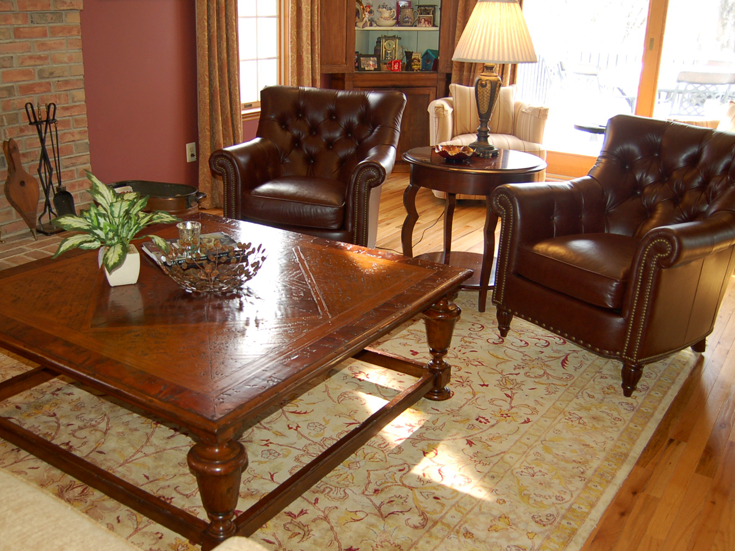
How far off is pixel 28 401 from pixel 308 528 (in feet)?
4.05

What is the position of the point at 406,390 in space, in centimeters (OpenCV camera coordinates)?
(14, 41, 259)

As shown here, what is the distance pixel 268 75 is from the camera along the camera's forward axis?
18.5 feet

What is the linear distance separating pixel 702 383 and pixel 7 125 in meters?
3.39

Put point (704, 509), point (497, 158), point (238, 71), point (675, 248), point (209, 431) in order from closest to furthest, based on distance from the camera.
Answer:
point (209, 431) → point (704, 509) → point (675, 248) → point (497, 158) → point (238, 71)

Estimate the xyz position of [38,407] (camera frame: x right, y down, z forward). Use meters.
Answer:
(-1.16, 0.47, 2.48)

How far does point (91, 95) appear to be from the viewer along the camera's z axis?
13.2 ft

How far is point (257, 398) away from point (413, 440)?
2.84 ft

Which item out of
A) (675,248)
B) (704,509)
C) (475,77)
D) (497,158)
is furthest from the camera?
(475,77)

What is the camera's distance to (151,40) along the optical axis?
435cm

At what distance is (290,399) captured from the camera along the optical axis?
2.57 m

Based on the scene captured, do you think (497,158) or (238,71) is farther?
(238,71)

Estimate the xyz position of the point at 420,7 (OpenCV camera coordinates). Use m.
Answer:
(0.45, -2.31, 6.21)

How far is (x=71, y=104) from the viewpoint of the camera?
3.82 metres

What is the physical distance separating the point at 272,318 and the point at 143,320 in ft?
1.21

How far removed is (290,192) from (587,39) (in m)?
3.70

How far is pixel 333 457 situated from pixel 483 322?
4.80ft

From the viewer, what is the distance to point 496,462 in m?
2.26

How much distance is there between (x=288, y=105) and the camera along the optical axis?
13.2ft

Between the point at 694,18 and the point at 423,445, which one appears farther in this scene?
the point at 694,18

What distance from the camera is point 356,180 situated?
11.3ft

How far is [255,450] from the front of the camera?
2263mm

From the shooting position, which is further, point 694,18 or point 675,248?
point 694,18
